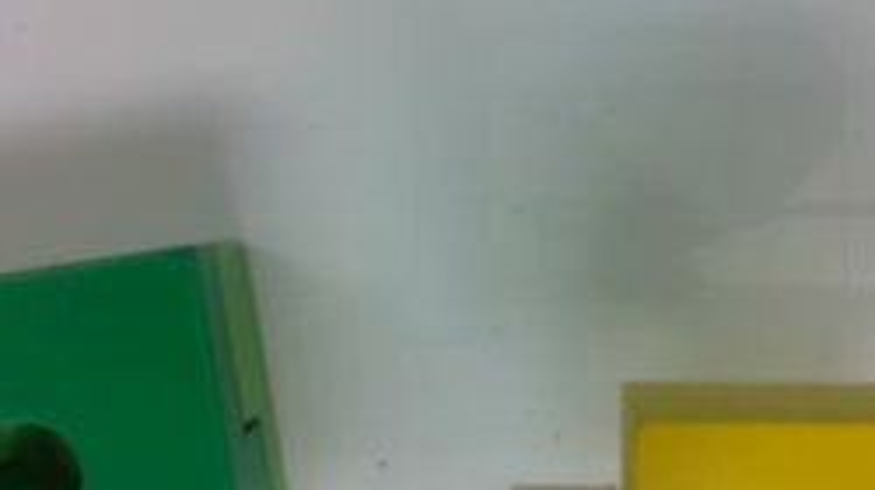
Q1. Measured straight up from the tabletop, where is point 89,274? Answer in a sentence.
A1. Its height is 2.9 cm.

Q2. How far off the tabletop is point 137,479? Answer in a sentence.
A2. It's 2.8 cm up.

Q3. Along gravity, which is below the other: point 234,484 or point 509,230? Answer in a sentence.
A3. Point 509,230 is lower.

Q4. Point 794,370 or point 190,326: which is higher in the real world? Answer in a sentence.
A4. Point 190,326 is higher.

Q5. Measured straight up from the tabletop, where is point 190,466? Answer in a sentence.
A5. Its height is 2.8 cm.

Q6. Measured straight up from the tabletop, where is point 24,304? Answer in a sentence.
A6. It's 2.8 cm up.

